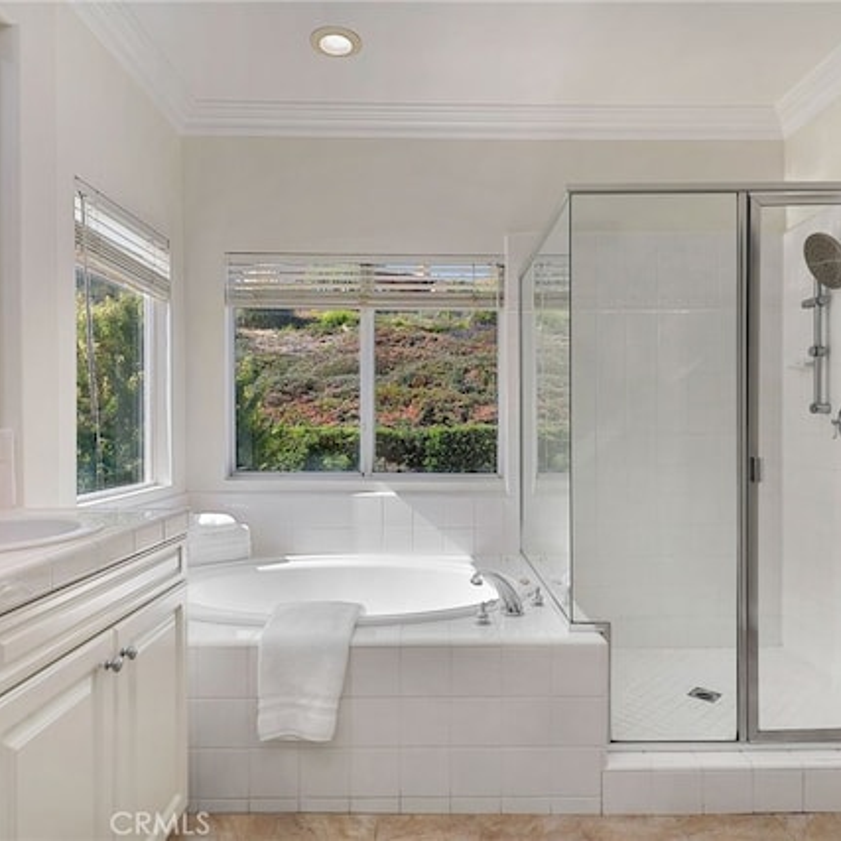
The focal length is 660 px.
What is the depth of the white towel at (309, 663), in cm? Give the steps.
Edge pixels: (311, 601), (311, 743)
Actual size ~ 40.0 cm
Size in pixels = 743 - 601 = 142 px
Depth = focal length * actual size / size in pixels = 660 * 40.0 / 142 = 185.9 cm
